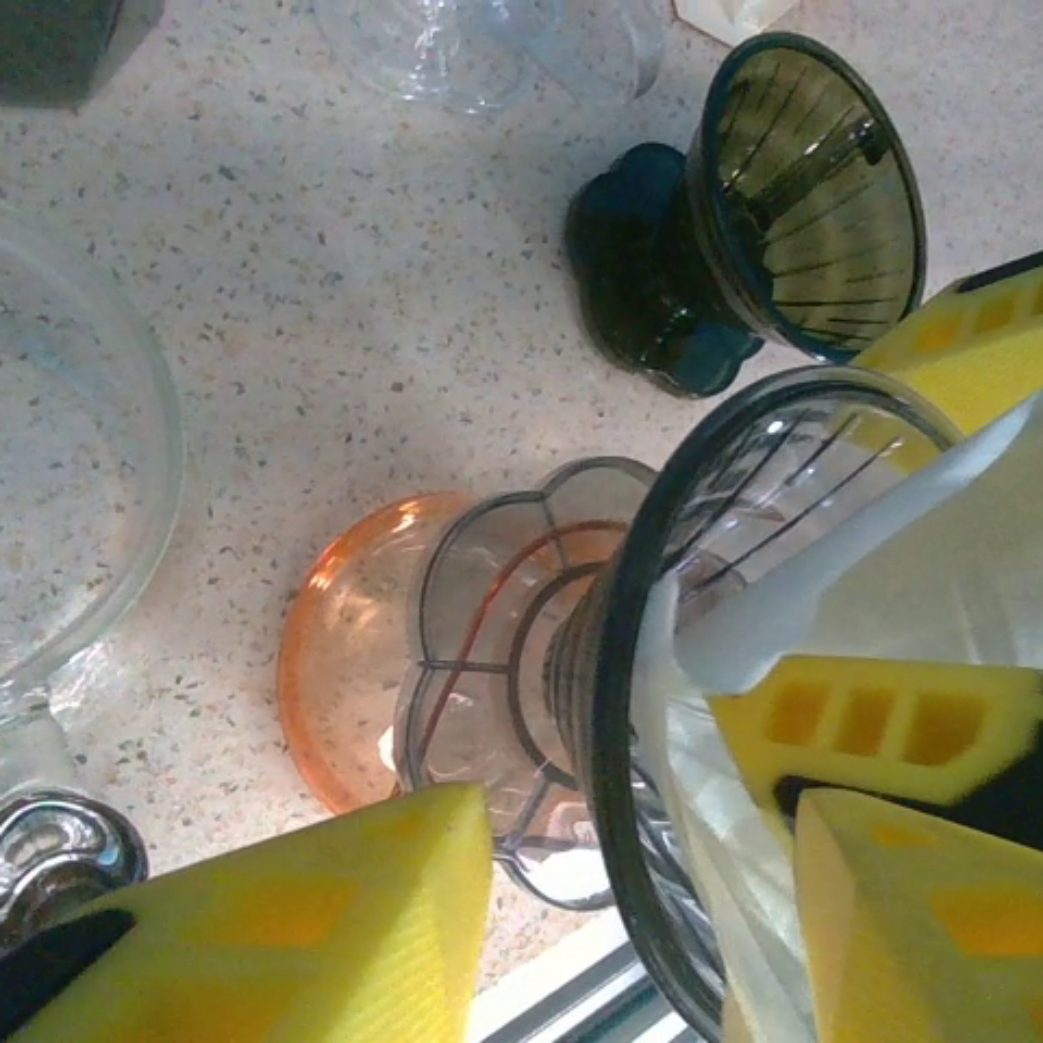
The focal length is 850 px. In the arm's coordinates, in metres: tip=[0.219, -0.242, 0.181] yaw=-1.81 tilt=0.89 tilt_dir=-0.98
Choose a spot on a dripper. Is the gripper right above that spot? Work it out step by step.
Dripper: pixel (509, 655)
Where the gripper would land: (601, 819)
Gap right in the image ≈ 0.028 m (measured in the arm's xy plane; from this camera angle, the point appears left of the landing spot)
Gap up in the image ≈ 0.018 m
Image right, in the arm's axes = (cos(yaw), sin(yaw)) = (cos(-1.81), sin(-1.81)) = (-0.237, -0.972)
Image up, in the arm's axes = (-sin(yaw), cos(yaw)) = (0.972, -0.237)
Move = gap right * image right + gap up * image up = 0.028 * (-0.237, -0.972) + 0.018 * (0.972, -0.237) = (0.011, -0.031) m
Target = tip + move = (0.219, -0.242) + (0.011, -0.031) = (0.230, -0.273) m
Length of the move = sqrt(0.011^2 + (-0.031)^2) = 0.033 m
Lined up (within 0.02 m)? 0.033 >= 0.02, so no
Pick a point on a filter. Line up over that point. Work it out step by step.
Filter: pixel (998, 570)
Where the gripper would land: (601, 819)
Gap right in the image ≈ 0.062 m
Gap up in the image ≈ 0.032 m
Image right, in the arm's axes = (cos(yaw), sin(yaw)) = (cos(-1.81), sin(-1.81)) = (-0.237, -0.972)
Image up, in the arm's axes = (-sin(yaw), cos(yaw)) = (0.972, -0.237)
Move = gap right * image right + gap up * image up = 0.062 * (-0.237, -0.972) + 0.032 * (0.972, -0.237) = (0.016, -0.068) m
Target = tip + move = (0.219, -0.242) + (0.016, -0.068) = (0.235, -0.310) m
Length of the move = sqrt(0.016^2 + (-0.068)^2) = 0.070 m
Lined up before the move (within 0.02 m)? 0.070 >= 0.02, so no
